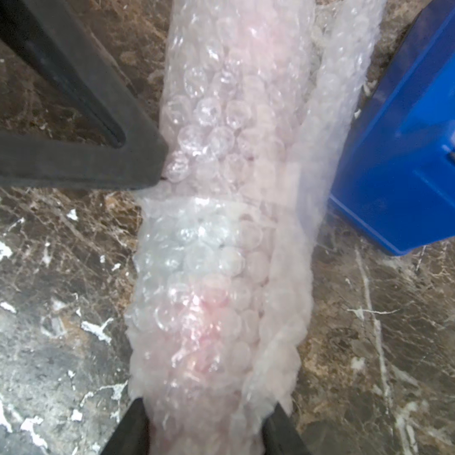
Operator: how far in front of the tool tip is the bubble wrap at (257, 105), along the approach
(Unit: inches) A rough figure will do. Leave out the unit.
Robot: 2
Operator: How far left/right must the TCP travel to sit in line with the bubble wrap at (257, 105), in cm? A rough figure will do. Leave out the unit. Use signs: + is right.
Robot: +2
